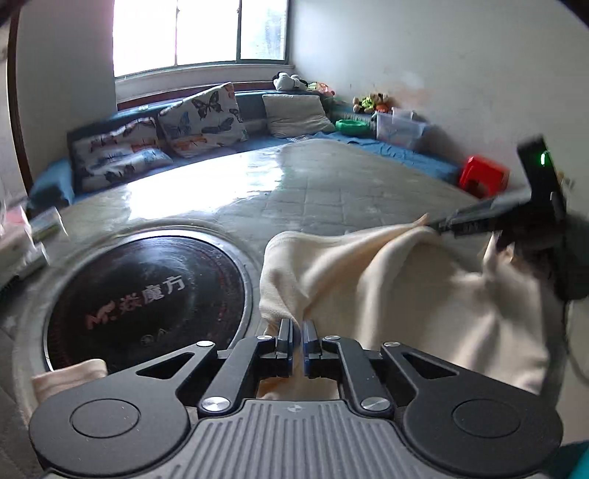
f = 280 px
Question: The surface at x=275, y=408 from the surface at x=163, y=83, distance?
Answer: Just about 279.8 centimeters.

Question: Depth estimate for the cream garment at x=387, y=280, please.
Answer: Around 20.9 centimeters.

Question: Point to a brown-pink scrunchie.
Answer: I don't see any brown-pink scrunchie in this image.

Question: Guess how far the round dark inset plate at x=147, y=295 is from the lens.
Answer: Close to 23.8 centimeters.

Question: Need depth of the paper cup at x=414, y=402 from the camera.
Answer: I can't find the paper cup in this picture.

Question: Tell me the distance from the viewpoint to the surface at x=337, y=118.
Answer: 228.4 centimeters or so.

